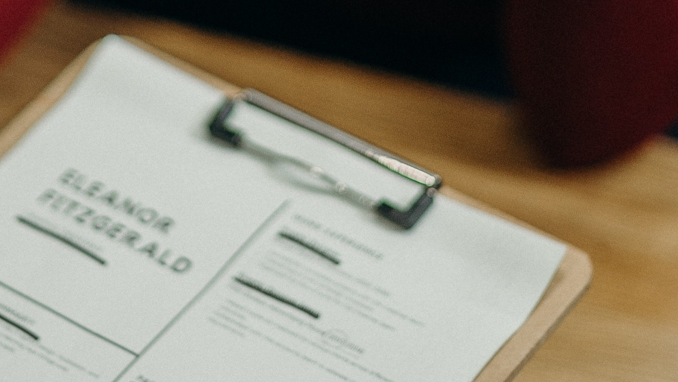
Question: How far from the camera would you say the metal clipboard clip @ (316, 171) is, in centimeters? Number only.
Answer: 59.0

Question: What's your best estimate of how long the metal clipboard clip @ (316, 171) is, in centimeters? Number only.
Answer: 9.2

